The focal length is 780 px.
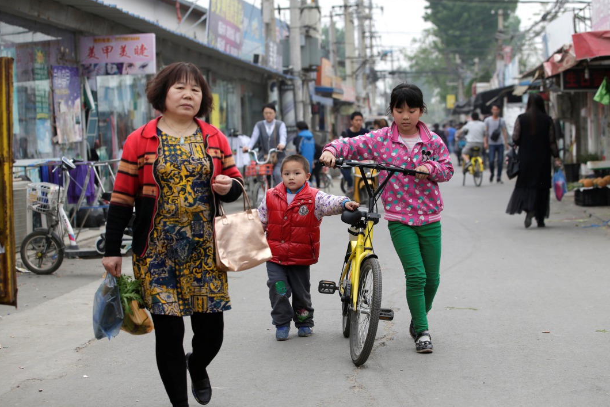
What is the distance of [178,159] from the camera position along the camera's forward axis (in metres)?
3.77

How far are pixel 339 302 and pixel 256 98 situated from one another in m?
18.9

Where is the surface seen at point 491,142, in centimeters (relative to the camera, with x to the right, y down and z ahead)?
(489, -160, 2033)

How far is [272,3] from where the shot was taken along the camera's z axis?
78.0 ft

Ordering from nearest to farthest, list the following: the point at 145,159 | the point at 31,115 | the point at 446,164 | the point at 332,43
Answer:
1. the point at 145,159
2. the point at 446,164
3. the point at 31,115
4. the point at 332,43

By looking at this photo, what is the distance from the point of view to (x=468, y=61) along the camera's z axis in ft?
241

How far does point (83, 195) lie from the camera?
988 cm

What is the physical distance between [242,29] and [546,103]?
8922 millimetres

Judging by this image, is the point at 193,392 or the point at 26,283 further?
the point at 26,283

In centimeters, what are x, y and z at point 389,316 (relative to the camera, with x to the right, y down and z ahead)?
(54, 73, 498)

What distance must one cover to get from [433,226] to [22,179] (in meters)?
6.48

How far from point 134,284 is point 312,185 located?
57.1 ft

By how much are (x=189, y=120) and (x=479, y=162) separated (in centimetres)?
1686

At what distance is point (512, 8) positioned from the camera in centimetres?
7148

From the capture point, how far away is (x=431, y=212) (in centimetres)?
524

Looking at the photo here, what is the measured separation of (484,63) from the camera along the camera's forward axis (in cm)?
7432

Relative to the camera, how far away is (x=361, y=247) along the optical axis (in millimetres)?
5142

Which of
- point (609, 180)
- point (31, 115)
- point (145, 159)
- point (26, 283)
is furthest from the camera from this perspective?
point (609, 180)

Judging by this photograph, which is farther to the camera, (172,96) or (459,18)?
(459,18)

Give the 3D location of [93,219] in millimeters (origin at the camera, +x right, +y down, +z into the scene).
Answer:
(-3161, 232, 11688)

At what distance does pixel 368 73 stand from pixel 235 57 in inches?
2140

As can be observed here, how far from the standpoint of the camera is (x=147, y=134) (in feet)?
12.3
